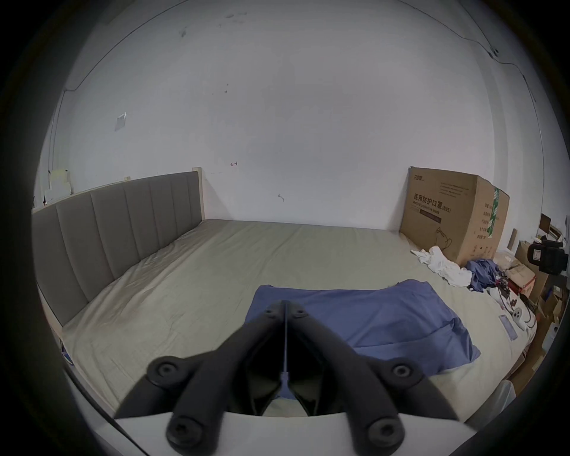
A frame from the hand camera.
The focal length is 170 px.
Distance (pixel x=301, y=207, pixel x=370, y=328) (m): 0.88
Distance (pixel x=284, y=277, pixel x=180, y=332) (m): 0.38
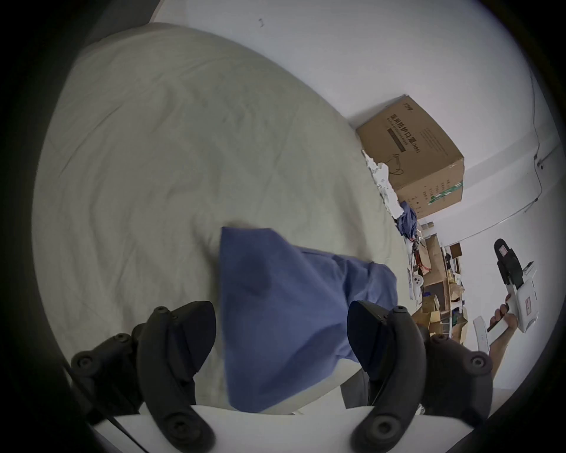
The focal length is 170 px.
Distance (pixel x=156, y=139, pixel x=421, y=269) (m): 1.42
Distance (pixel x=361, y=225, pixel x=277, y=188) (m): 0.26
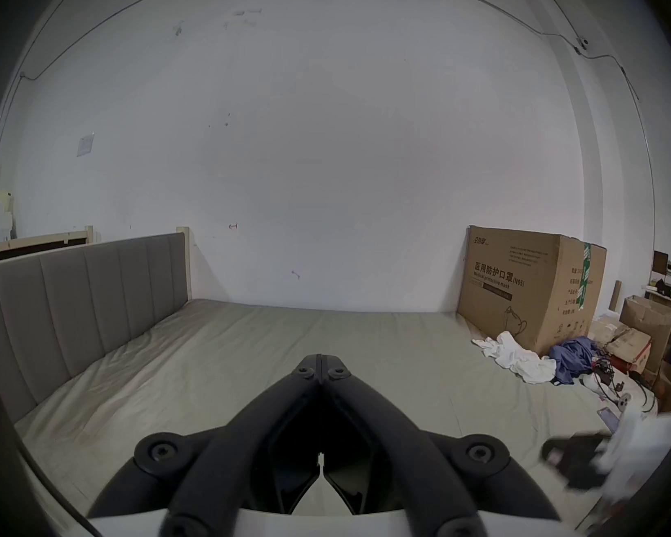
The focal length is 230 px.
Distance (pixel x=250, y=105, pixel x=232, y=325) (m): 1.08
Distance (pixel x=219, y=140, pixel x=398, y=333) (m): 1.27
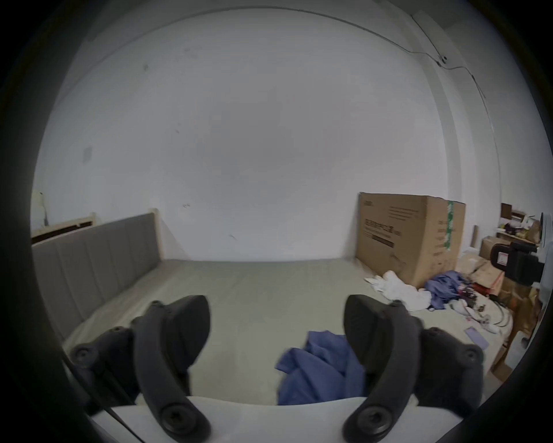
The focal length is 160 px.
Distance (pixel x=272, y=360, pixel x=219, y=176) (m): 1.03
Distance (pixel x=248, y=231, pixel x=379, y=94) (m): 1.64
